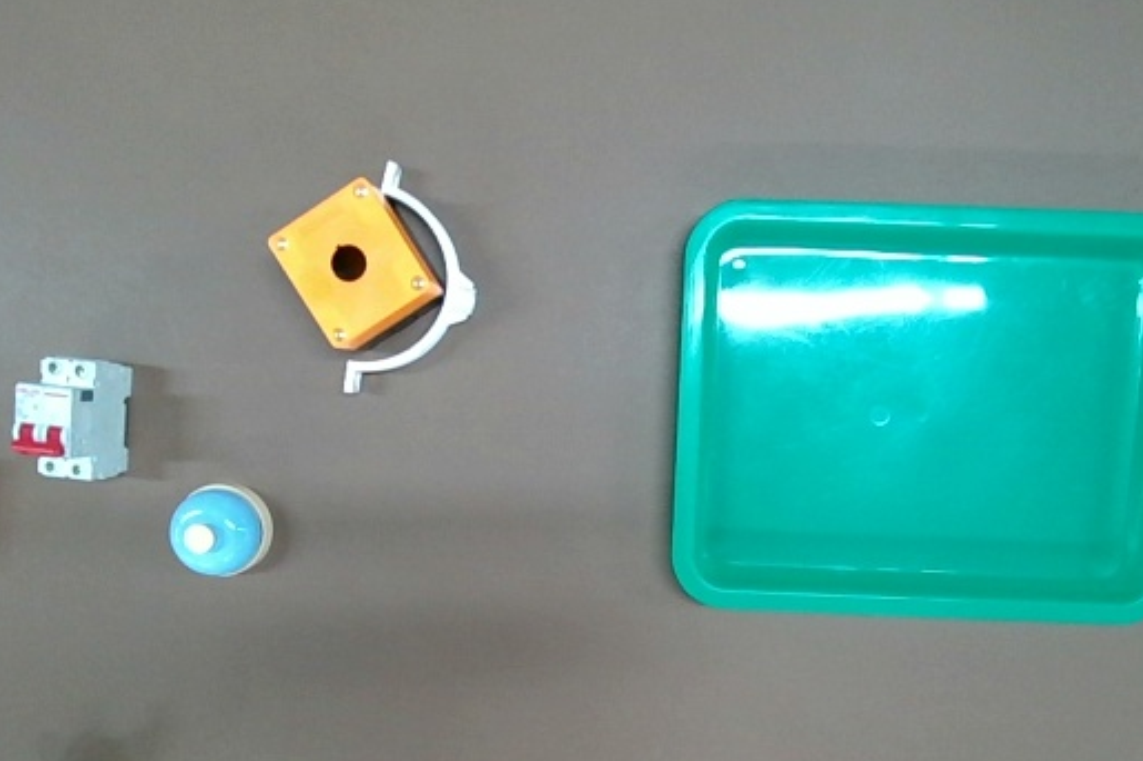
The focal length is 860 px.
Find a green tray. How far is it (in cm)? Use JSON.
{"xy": [939, 415], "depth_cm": 57.4}
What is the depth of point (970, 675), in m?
0.596
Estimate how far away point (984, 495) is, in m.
0.580
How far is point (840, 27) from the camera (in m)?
0.546
